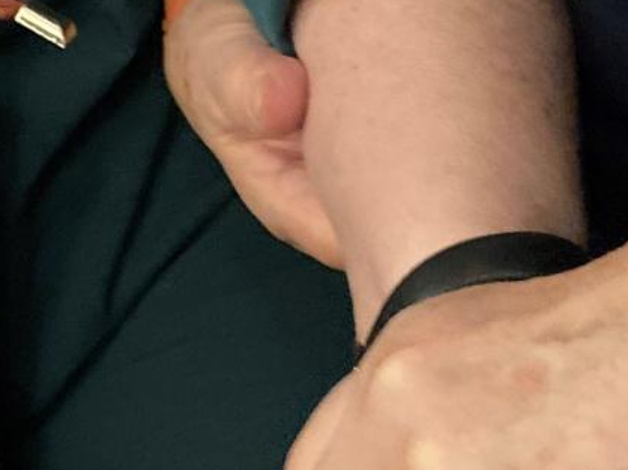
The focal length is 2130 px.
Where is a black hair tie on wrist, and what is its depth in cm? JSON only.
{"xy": [477, 271], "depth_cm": 50.9}
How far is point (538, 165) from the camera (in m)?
0.534
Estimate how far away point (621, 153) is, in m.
0.573
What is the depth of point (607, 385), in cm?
45.0
